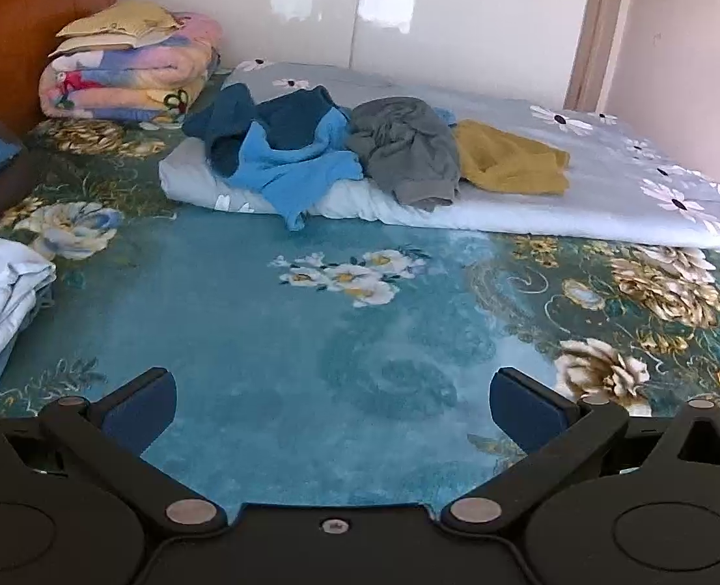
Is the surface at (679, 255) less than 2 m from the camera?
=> yes
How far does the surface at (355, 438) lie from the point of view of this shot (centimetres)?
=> ~48.9 cm
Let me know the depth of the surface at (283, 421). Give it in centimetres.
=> ~49.6 cm
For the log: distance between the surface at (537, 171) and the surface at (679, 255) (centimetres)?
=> ~39.8 cm
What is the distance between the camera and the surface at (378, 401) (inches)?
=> ~21.1 in
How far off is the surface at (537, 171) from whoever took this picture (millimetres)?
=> ~945 mm
